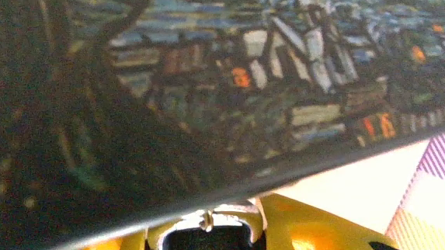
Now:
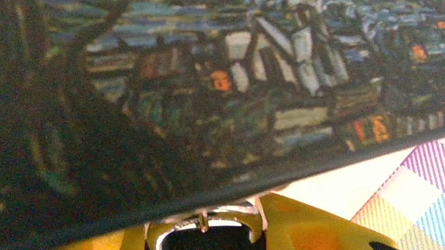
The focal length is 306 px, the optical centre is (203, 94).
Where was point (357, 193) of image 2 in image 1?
[377, 215]
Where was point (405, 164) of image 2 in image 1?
[421, 167]
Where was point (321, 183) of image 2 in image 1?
hidden
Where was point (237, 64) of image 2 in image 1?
moved
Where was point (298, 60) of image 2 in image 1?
moved
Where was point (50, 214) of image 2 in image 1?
moved
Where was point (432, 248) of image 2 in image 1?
out of view
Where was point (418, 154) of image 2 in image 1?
[433, 153]
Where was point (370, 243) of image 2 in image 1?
on the gripper
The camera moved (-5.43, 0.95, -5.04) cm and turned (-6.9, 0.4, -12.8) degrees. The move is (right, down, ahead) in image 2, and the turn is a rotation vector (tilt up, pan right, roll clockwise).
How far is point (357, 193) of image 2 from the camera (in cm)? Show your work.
Same point in image 1: (377, 215)
Lens distortion: small
Without the rotation = (377, 215) rotated by (6.9, -0.4, 12.8) degrees = (341, 207)
Shift in x = 341 - 357 = -16 px
Pixels from centre = 341 - 203 = 138 px
Depth = (focal length * move right - pixels from centre * move ahead) / shift = (306 * (-5.43) - 138 * (-5.04)) / (-16) = (-1661.58 - (-695.52)) / (-16) = -966.06 / (-16) = 60.4 cm
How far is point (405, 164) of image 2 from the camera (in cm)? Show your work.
Same point in image 1: (421, 167)
Lens distortion: small
Without the rotation = (421, 167) rotated by (6.9, -0.4, 12.8) degrees = (395, 173)
Shift in x = 395 - 405 = -10 px
Pixels from centre = 395 - 203 = 192 px
Depth = (focal length * move right - pixels from centre * move ahead) / shift = (306 * (-5.43) - 192 * (-5.04)) / (-10) = (-1661.58 - (-967.68)) / (-10) = -693.9 / (-10) = 69.4 cm
